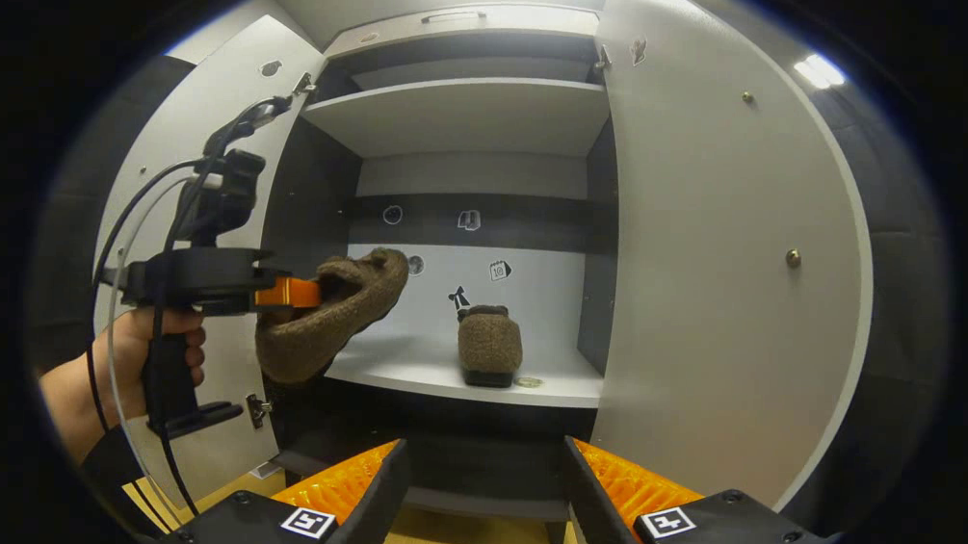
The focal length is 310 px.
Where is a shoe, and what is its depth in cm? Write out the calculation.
Position in the image: (491, 349)
Opposite edges: (458, 346), (521, 346)
Apparent span = 521 - 458 = 63 px
Real span ≈ 7.0 cm
Distance from the camera = focal length · real span / apparent span = 310 · 7.0 / 63 = 34.4 cm
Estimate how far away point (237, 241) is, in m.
0.284
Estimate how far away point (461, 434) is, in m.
0.526
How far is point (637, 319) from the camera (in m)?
0.239
